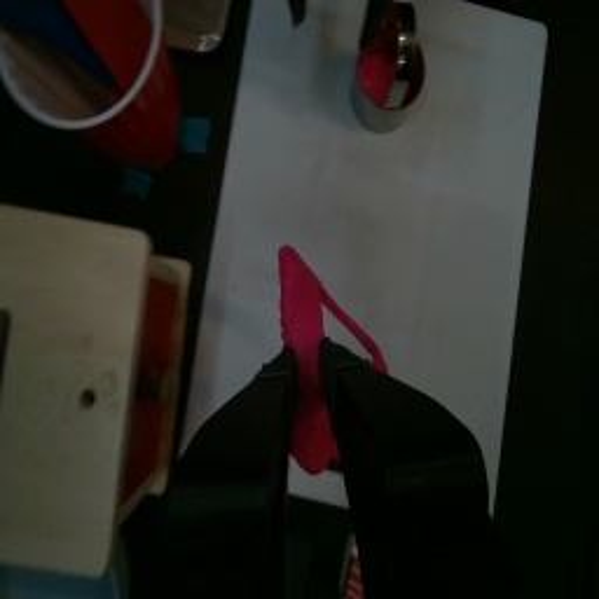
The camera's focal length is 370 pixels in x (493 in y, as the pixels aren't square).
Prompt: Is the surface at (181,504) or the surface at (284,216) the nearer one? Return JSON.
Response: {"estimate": "surface at (181,504)"}

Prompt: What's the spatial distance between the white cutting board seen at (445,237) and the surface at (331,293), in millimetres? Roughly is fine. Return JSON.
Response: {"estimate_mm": 106}

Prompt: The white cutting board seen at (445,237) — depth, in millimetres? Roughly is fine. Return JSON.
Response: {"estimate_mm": 317}

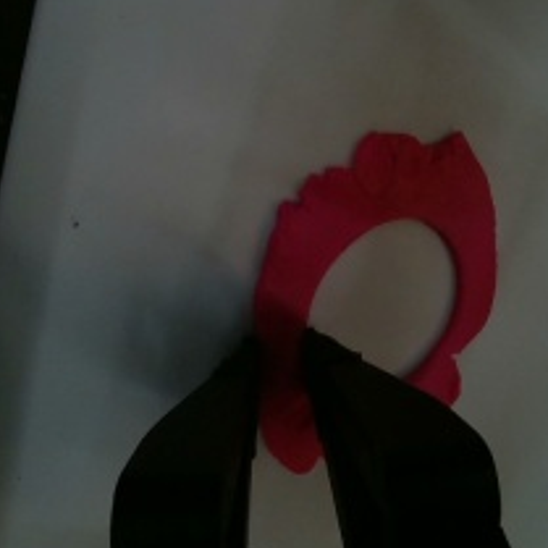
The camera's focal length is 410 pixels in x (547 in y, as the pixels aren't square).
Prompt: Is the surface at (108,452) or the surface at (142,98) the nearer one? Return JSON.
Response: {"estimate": "surface at (142,98)"}

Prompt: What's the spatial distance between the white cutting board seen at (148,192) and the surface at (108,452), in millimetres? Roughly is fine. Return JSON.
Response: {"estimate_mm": 70}

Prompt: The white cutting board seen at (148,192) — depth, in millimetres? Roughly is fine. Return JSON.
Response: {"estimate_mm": 123}

